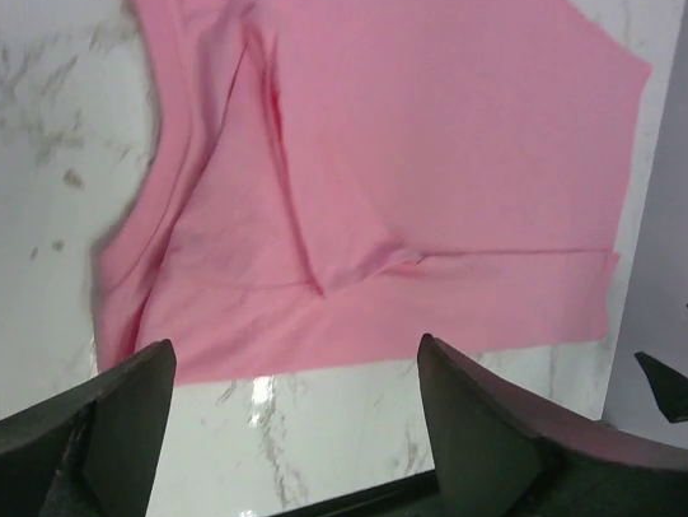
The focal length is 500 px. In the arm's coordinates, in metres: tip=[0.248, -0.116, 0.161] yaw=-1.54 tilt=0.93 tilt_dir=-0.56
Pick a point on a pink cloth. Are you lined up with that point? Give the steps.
Pink cloth: pixel (392, 162)
Spot straight below the gripper: (127, 289)
Error right in the picture ~ 0.203 m
Error up in the picture ~ 0.079 m
Picture right, in the arm's axes = (cos(yaw), sin(yaw)) = (cos(-1.54), sin(-1.54)) = (0.031, -1.000)
Picture up, in the arm's axes = (-sin(yaw), cos(yaw)) = (1.000, 0.031)
Move = error right * picture right + error up * picture up = 0.203 * (0.031, -1.000) + 0.079 * (1.000, 0.031) = (0.085, -0.201) m
Target = tip + move = (0.248, -0.116) + (0.085, -0.201) = (0.333, -0.317) m
Length of the move = sqrt(0.085**2 + (-0.201)**2) = 0.218 m
Lined up (within 0.02 m)? 0.218 >= 0.02, so no
